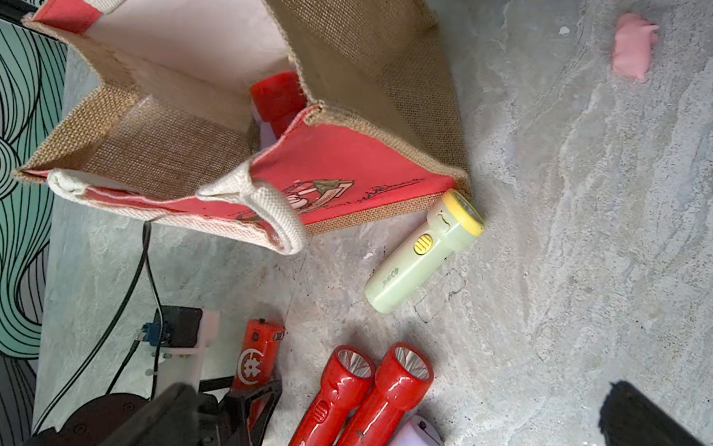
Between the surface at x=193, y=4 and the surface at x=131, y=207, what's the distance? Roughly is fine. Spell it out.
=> Eighteen centimetres.
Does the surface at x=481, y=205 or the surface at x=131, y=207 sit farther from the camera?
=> The surface at x=481, y=205.
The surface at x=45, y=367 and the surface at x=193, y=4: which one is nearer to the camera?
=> The surface at x=193, y=4.
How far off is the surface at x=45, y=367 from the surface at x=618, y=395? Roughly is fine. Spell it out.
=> Seventy-nine centimetres.
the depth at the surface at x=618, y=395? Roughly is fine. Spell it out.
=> Nine centimetres.
